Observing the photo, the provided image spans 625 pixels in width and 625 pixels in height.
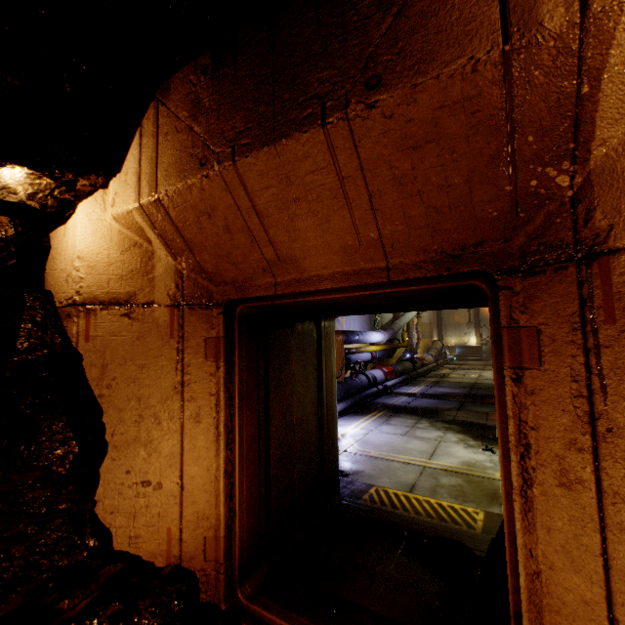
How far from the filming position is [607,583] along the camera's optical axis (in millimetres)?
1189

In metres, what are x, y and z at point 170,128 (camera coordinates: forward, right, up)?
(2.20, -1.00, 1.30)

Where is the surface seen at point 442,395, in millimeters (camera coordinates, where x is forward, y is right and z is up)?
(11461, 4781, -3026)

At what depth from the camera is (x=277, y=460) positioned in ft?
10.1

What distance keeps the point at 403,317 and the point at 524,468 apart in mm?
16308

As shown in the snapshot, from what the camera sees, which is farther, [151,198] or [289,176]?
[151,198]

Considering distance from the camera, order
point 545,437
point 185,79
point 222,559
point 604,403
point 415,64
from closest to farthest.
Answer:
point 604,403
point 415,64
point 545,437
point 185,79
point 222,559

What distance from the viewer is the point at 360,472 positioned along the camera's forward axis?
504cm

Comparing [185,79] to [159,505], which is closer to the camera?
[185,79]

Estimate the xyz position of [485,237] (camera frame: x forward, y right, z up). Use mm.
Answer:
(1579, 876, 378)

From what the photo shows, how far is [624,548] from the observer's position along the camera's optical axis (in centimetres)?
115

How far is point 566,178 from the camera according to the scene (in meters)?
1.31

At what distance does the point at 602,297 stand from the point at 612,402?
402 millimetres

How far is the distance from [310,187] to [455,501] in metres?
4.36

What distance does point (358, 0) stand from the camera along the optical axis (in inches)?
57.9

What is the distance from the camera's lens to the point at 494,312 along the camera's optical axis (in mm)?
1670

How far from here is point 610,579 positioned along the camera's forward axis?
1182 mm

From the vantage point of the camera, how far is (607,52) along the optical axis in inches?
41.7

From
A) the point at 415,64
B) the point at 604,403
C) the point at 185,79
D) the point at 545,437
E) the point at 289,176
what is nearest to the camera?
the point at 604,403

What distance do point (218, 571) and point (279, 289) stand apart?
2.25 metres

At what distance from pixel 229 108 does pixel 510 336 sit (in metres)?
2.04

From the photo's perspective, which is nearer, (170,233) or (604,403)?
(604,403)

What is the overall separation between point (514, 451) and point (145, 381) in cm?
254
